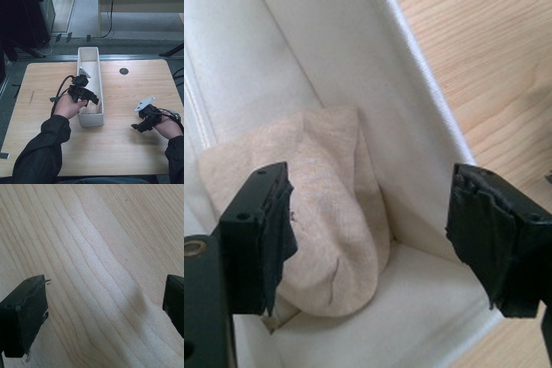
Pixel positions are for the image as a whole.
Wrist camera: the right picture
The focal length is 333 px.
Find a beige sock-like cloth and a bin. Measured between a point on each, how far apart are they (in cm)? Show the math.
Beige sock-like cloth: at (327, 199), depth: about 16.2 cm
Bin: at (411, 98), depth: about 12.7 cm
Difference across the image: about 5.2 cm
Depth difference = 16.2 - 12.7 = 3.5 cm
Total distance = sqrt(difference across the image^2 + depth difference^2) = sqrt(5.2^2 + 3.5^2) = 6.3 cm
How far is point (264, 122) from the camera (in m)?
0.192
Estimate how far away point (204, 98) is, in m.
0.181
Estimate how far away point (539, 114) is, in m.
0.278
